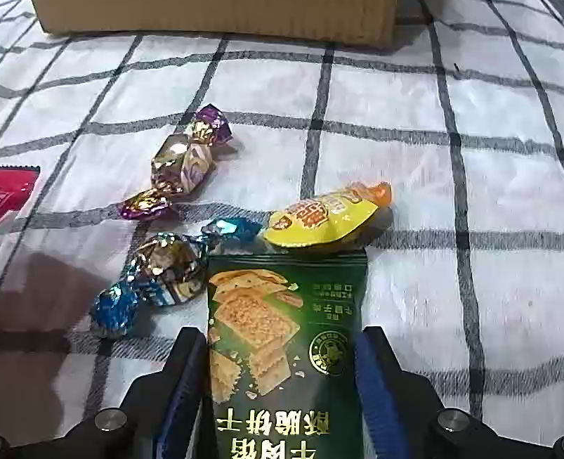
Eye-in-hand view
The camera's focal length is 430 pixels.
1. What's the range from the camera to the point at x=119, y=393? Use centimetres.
Around 12.4 centimetres.
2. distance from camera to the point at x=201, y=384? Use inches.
About 4.2 inches from the camera.
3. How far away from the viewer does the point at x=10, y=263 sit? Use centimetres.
It's 15.2 centimetres away.
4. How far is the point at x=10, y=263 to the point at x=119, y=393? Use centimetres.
They're about 7.6 centimetres apart.
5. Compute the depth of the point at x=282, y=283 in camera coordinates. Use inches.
Around 5.1 inches.
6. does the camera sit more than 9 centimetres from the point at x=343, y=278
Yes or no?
Yes.
